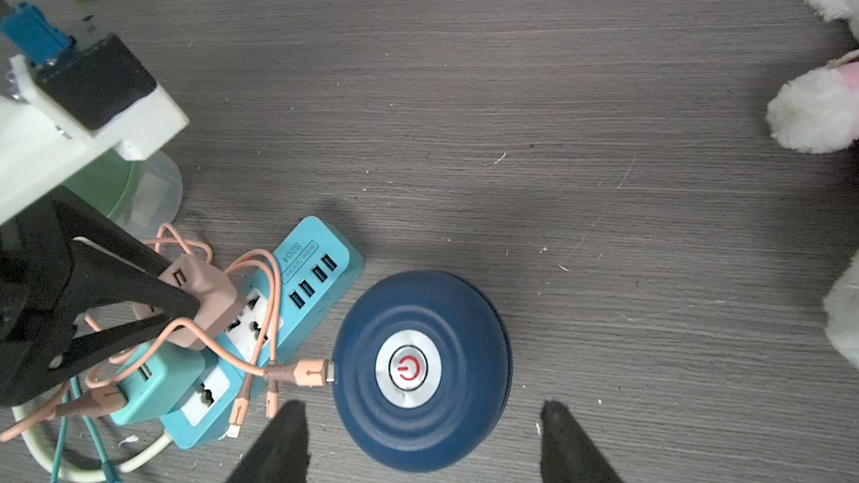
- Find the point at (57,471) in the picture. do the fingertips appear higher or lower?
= Higher
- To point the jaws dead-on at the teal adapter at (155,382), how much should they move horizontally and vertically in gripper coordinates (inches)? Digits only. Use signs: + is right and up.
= -6.3, -4.3
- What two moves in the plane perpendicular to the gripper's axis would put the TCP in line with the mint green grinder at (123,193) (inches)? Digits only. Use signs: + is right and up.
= -8.8, -1.9
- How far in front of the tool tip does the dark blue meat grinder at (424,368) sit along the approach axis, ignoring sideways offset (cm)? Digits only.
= 6.5
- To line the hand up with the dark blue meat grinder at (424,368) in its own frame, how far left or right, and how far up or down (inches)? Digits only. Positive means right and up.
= -0.4, -2.3
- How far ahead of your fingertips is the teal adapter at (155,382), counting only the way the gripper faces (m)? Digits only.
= 0.099
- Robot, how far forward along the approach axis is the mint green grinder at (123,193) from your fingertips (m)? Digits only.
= 0.193
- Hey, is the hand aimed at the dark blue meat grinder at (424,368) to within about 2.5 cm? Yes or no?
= No
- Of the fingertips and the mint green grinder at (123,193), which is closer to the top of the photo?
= The mint green grinder at (123,193)
